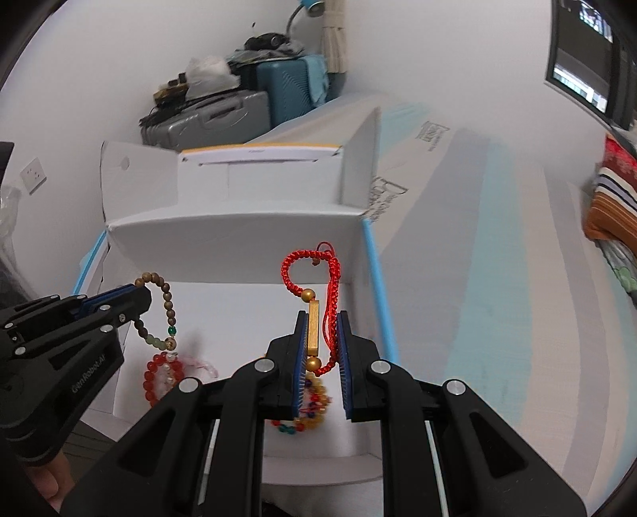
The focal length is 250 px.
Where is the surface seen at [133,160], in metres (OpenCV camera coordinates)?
(-0.296, -0.152, 0.271)

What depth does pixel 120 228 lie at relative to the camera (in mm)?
230

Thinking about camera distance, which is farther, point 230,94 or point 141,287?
point 230,94

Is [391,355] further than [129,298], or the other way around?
[391,355]

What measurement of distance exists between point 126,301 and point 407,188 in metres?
0.56

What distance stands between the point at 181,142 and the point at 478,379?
0.84 metres

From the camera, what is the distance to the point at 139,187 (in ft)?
0.96

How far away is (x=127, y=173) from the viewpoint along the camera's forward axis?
26.1 centimetres

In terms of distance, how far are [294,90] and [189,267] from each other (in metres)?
0.89

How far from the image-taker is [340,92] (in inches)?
43.06

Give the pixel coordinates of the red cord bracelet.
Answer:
[315,275]

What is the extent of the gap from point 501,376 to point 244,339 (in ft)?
1.11

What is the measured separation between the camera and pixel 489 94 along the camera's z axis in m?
0.71

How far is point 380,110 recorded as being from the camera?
888mm

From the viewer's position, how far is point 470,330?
0.29m

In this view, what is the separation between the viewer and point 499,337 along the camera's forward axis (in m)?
0.28

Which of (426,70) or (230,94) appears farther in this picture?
(426,70)

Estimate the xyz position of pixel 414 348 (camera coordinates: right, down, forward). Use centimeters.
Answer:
(11.0, 11.1, 27.3)
